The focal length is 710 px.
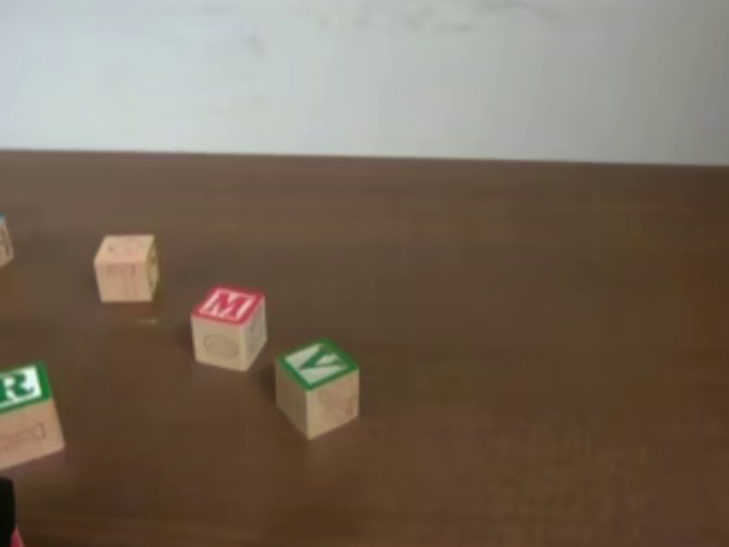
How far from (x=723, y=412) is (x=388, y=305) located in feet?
0.611

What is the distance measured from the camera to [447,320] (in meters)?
0.423

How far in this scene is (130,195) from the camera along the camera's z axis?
551mm

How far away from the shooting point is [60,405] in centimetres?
35.2

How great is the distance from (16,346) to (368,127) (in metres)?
0.340

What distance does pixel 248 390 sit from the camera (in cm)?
36.6

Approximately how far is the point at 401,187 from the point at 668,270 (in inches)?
8.20

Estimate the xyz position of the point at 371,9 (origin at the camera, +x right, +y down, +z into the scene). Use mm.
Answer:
(5, -211, 557)

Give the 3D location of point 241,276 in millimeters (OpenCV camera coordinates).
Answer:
(-79, 2, 456)

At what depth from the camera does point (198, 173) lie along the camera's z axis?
585 millimetres

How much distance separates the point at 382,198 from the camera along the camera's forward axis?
1.829 feet

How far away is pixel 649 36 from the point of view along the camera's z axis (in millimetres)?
569

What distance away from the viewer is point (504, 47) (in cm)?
57.4

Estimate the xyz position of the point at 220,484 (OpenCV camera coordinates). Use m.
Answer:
(-0.064, 0.092, 0.314)

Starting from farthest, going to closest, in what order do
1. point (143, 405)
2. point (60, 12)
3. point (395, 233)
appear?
point (60, 12), point (395, 233), point (143, 405)

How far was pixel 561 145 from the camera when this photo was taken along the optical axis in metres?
0.620

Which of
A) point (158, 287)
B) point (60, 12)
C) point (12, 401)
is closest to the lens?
point (12, 401)

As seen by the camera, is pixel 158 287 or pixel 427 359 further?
pixel 158 287

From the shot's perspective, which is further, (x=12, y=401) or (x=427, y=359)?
(x=427, y=359)

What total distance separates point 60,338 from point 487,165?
0.377 m

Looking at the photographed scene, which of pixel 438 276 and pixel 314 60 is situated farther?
pixel 314 60

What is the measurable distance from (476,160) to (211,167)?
0.229 m

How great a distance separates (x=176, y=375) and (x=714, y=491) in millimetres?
262
